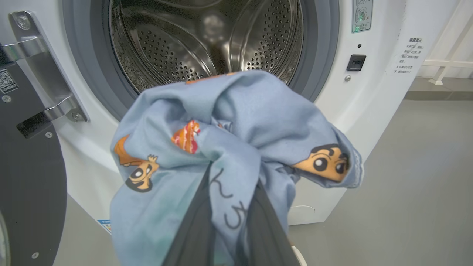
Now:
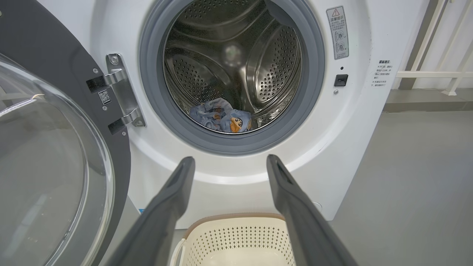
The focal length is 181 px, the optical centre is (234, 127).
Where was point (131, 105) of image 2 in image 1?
[62, 92]
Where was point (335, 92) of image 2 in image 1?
[347, 78]
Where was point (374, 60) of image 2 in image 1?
[403, 37]
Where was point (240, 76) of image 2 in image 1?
[222, 54]
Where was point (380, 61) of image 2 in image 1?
[410, 39]
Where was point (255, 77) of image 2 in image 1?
[241, 57]
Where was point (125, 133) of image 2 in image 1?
[50, 133]
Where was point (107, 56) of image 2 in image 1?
[10, 15]
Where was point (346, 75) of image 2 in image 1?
[363, 56]
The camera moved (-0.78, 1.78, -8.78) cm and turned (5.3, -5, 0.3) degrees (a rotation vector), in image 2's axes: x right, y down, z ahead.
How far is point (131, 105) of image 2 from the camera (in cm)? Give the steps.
Same point in image 1: (62, 92)
Lens distortion: too large to triangulate
Estimated depth ≈ 31.6 cm
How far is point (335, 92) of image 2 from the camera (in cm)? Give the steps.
Same point in image 1: (347, 78)
Lens distortion: small
Without the rotation = (347, 78) rotated by (-5.3, 5, -0.3) degrees = (367, 93)
Disparity in x = 367 − 335 = 32 px
Pixels from centre = 367 − 234 = 133 px
Depth = (focal length × move right − pixels from centre × move ahead) ÷ disparity = (181 × (-0.78) − 133 × (-8.78)) ÷ 32 = (-141.18 − (-1167.74)) ÷ 32 = 1026.56 ÷ 32 = 32.1 cm
